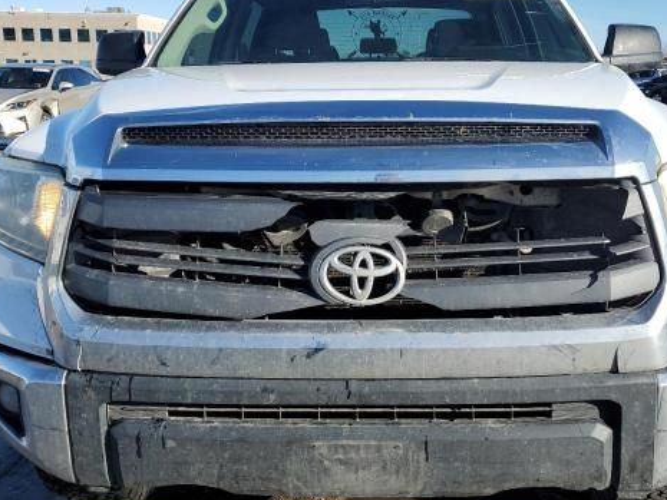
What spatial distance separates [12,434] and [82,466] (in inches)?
10.9

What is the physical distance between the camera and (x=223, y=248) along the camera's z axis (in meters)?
2.15

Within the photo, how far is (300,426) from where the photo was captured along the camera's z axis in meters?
2.01

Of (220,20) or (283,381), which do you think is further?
(220,20)

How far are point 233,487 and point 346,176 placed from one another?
87 centimetres

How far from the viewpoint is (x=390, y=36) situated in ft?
12.0

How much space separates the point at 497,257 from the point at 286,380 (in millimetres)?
643

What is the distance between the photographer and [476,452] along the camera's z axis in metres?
1.96

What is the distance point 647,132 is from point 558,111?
248 mm

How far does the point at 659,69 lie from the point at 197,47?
2556 mm

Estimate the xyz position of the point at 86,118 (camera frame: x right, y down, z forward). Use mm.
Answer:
(-708, -380, 2266)

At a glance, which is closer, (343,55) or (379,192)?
(379,192)

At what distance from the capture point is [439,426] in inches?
77.9

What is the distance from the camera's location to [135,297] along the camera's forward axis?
6.75 feet

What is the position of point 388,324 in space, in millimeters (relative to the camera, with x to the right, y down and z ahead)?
(141, 193, 2002)

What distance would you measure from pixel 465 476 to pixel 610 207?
2.66 feet

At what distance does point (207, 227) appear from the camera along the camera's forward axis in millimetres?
2030

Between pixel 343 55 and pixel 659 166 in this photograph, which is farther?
pixel 343 55

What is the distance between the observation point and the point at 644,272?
78.0 inches

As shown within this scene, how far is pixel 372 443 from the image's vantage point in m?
1.97

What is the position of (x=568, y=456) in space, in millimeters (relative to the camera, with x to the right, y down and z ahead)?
(602, 528, 1958)
